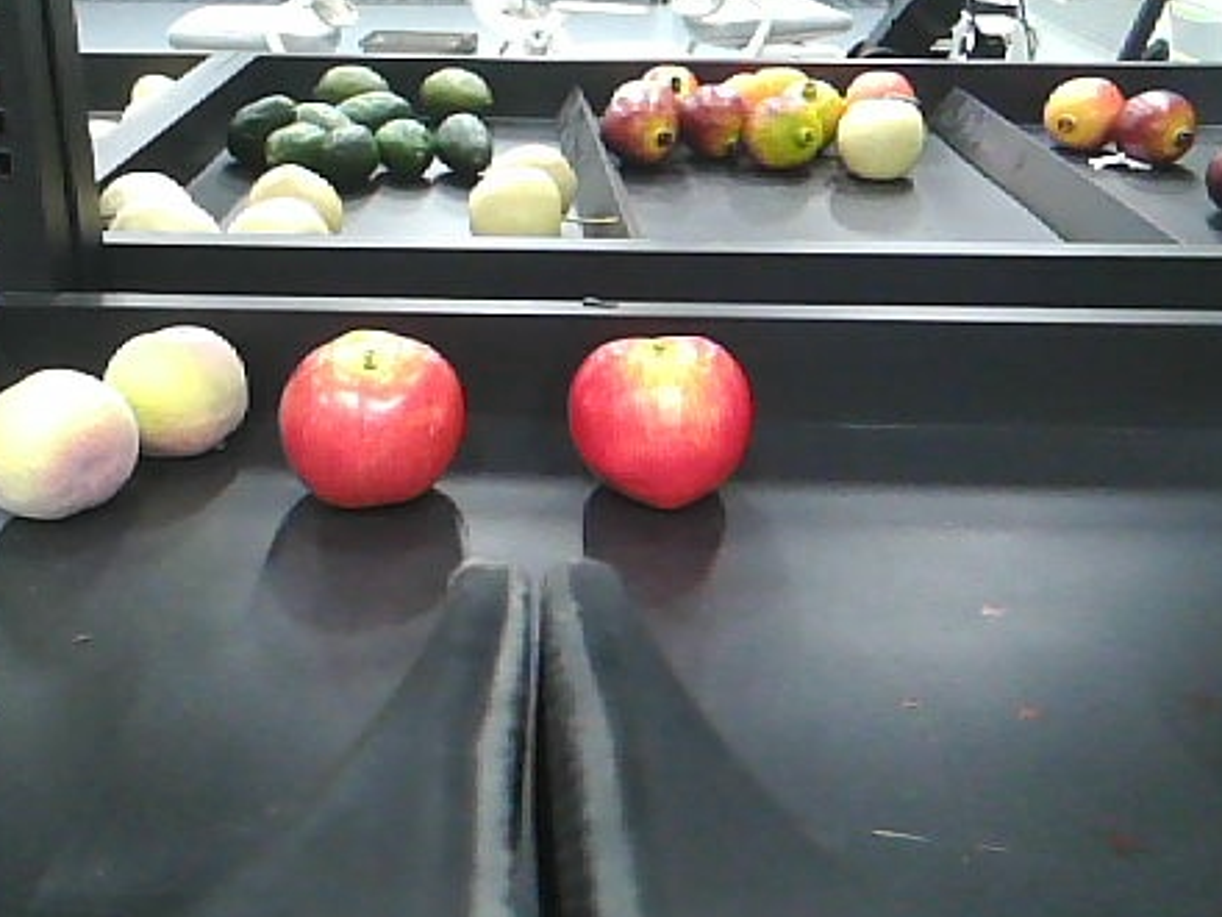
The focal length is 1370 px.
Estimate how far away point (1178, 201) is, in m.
1.265
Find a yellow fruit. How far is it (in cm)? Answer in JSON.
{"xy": [184, 379], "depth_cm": 76.7}
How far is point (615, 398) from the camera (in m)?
0.712
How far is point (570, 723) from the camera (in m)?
0.091
